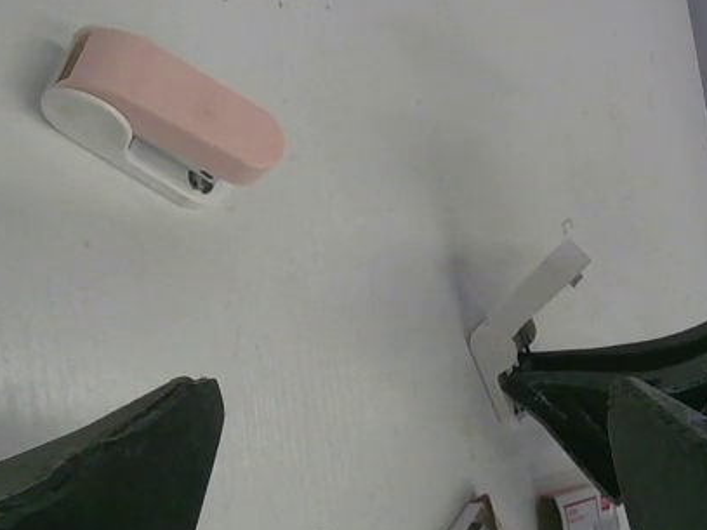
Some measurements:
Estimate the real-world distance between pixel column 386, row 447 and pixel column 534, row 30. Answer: 318 millimeters
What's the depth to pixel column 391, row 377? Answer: 300 millimeters
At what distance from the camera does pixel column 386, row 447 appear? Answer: 288 millimeters
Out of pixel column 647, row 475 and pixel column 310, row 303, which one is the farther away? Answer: pixel column 310, row 303
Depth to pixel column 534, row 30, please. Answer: 467 millimeters
